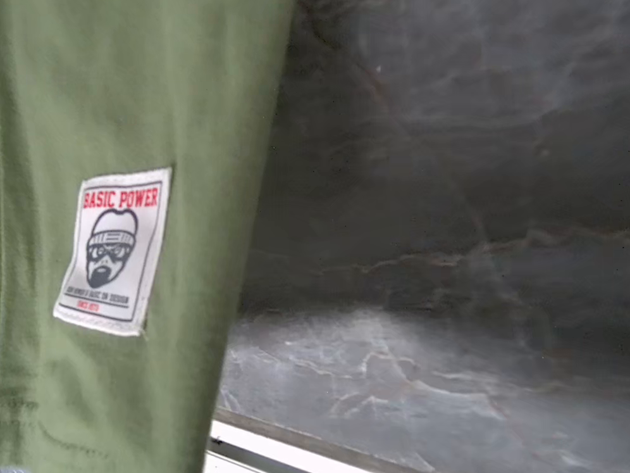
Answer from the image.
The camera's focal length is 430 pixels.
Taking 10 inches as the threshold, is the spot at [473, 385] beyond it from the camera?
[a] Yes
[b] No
b

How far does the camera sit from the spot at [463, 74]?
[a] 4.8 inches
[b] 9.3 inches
a

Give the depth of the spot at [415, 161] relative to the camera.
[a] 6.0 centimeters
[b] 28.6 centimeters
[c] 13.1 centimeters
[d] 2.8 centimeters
c

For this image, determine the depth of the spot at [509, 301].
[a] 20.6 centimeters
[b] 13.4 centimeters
b

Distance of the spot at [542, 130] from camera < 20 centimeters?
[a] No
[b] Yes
b

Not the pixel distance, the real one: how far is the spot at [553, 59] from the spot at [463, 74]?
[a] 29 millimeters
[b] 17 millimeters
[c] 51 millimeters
b

